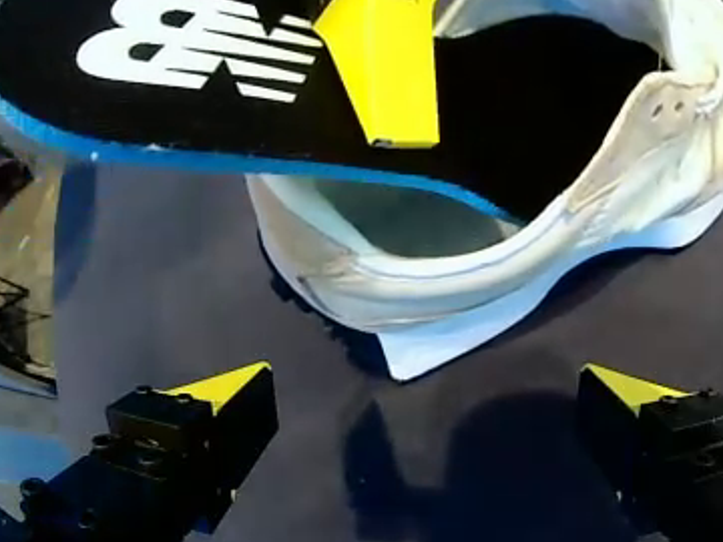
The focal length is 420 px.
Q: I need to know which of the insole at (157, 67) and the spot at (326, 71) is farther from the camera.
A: I think the spot at (326, 71).
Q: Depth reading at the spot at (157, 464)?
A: I'd estimate 6.5 cm.
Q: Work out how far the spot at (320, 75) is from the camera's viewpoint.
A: Around 8.3 cm.
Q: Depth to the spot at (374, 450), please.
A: Depth: 19.2 cm.
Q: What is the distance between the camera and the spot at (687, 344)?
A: It's about 15.4 cm away.
